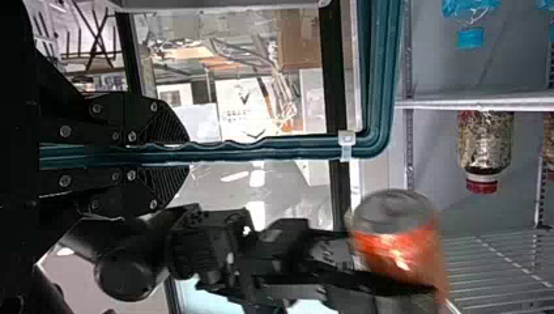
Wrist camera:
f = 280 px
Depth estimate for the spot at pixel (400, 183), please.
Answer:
Depth: 61.1 cm.
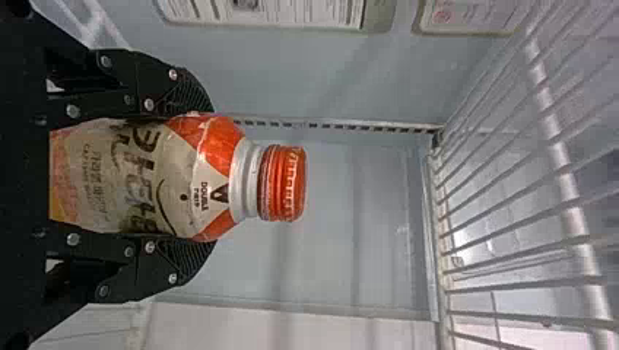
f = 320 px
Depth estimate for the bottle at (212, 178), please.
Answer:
Depth: 13.6 cm.
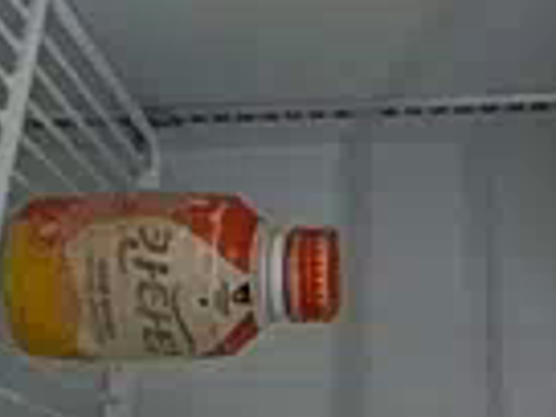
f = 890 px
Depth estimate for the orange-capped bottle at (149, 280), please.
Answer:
Depth: 33.8 cm.
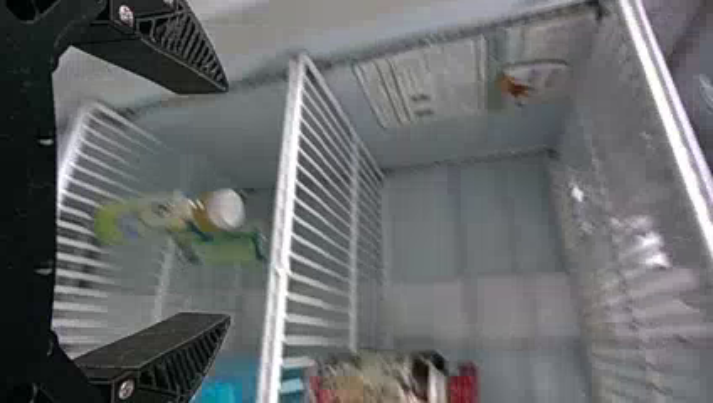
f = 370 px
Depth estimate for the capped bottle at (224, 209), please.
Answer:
Depth: 38.6 cm.
